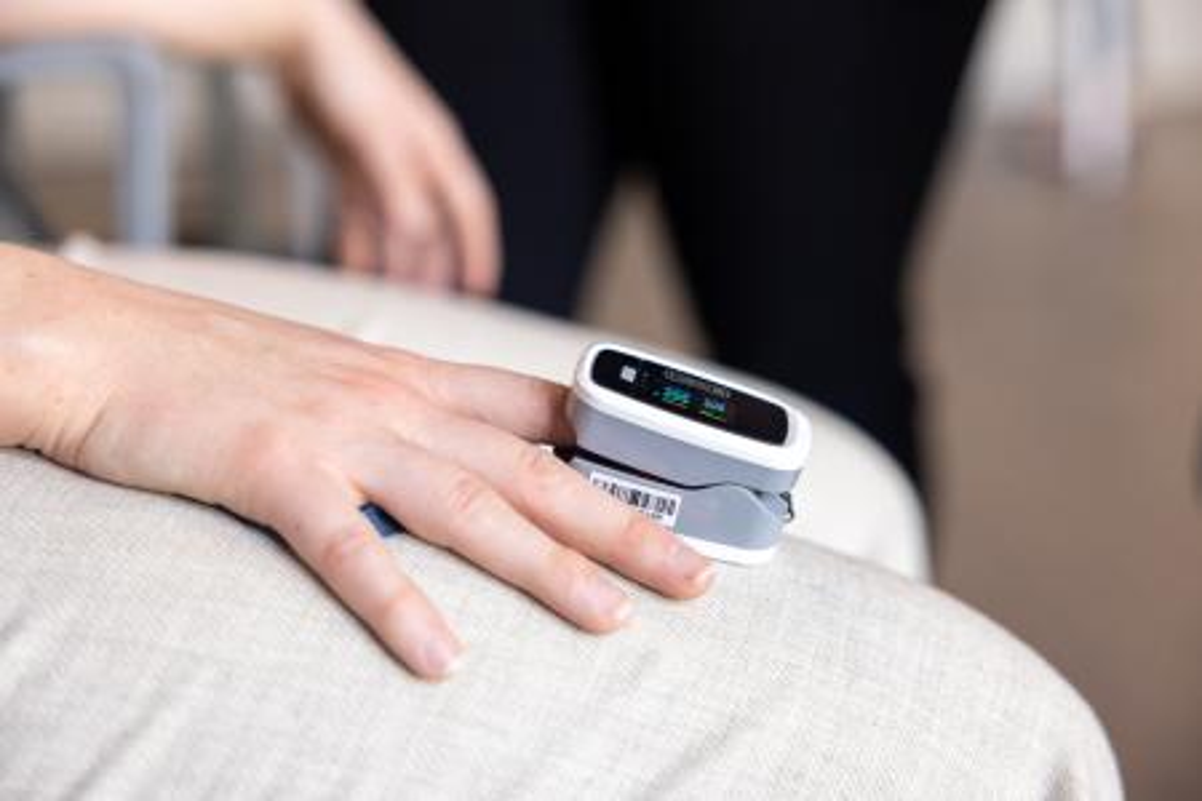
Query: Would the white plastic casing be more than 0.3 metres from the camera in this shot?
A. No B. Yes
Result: B
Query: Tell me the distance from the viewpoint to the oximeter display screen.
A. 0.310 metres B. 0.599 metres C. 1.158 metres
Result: B
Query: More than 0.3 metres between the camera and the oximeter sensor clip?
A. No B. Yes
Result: B
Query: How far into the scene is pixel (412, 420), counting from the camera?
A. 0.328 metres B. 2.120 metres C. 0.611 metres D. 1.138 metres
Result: C
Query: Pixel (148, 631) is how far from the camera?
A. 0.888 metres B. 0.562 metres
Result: B
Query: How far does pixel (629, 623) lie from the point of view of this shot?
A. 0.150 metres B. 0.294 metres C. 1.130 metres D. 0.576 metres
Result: D
